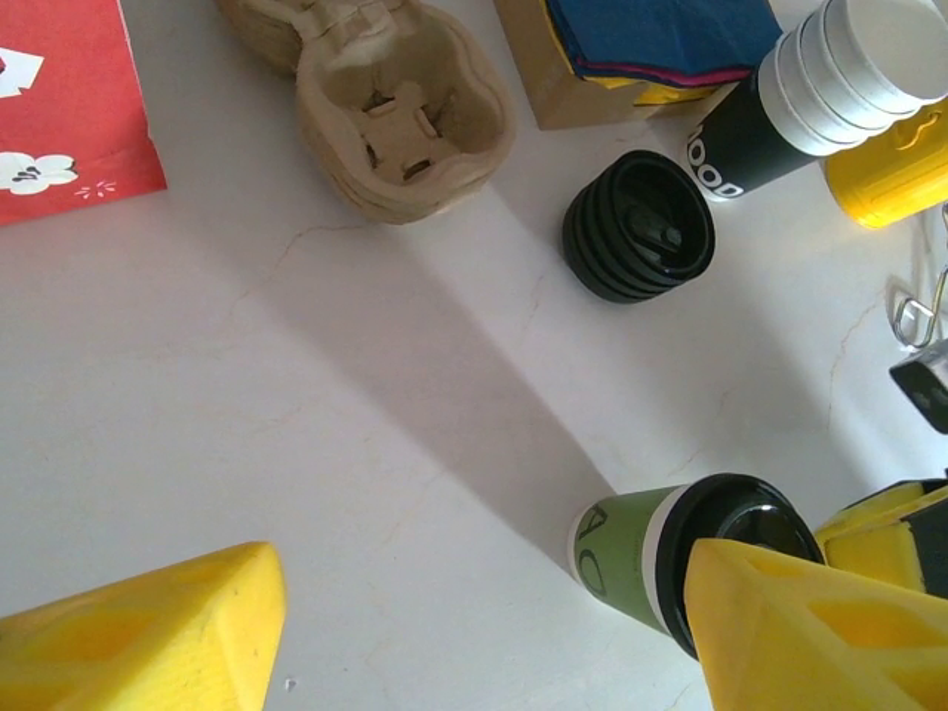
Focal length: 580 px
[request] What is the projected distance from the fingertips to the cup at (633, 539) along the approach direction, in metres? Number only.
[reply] 0.152
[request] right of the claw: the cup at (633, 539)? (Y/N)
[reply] Y.
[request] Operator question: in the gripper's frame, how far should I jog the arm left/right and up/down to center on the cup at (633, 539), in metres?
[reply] right 0.076, down 0.136
